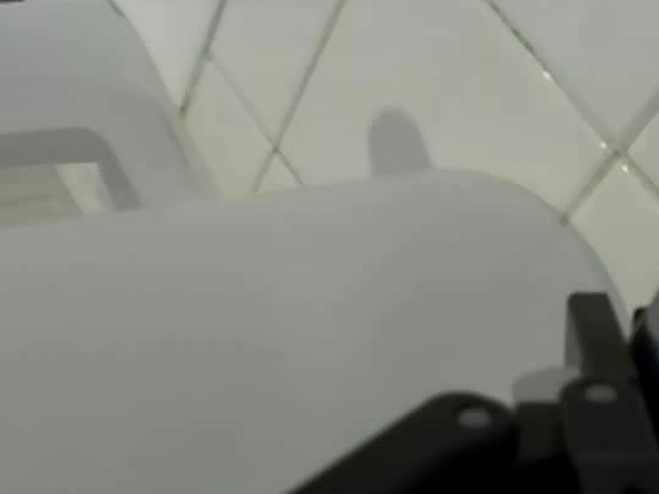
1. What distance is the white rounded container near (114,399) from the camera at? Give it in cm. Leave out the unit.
15.2
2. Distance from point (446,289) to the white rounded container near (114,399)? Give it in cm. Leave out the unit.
7.8
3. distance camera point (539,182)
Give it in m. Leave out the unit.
0.250
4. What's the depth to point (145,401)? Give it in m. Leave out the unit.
0.154
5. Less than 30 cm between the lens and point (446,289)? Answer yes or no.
Yes
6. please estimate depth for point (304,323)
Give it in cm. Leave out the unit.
17.6
